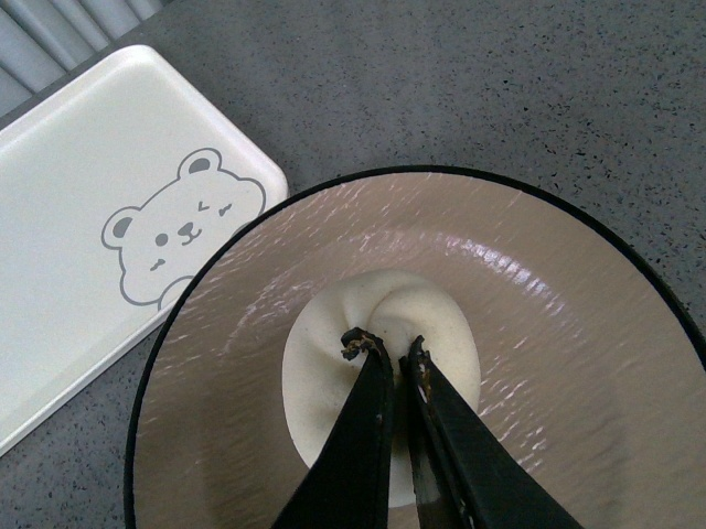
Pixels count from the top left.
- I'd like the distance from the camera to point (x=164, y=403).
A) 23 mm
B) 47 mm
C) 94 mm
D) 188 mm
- D
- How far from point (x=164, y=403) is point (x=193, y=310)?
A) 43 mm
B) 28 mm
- A
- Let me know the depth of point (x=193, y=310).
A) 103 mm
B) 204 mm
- B
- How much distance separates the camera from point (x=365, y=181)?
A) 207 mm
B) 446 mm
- A
